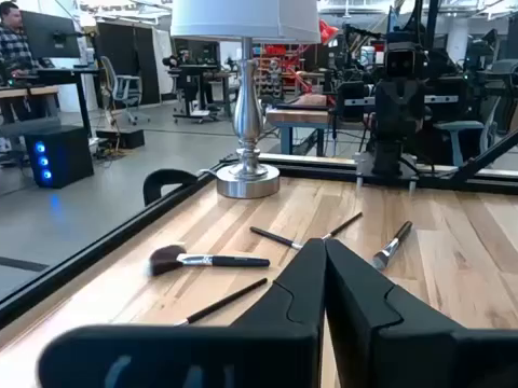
Would the dark-handled brush located at [382, 258] have to shift left in the image to move horizontally toward the makeup brush located at [171, 258]?
yes
If the dark-handled brush located at [382, 258] were in the middle of the frame, which direction, right or left, would the camera turn to put the thin dark handle located at [226, 301] there instead?
left
